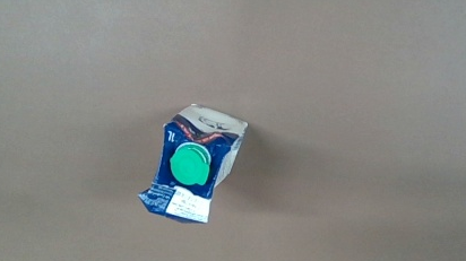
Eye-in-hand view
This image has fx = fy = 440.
What's the depth of the green cap at <191, 158> in this frame?
35.9 centimeters.
I'm curious how wide the green cap at <191, 158> is.
3.3 centimeters.
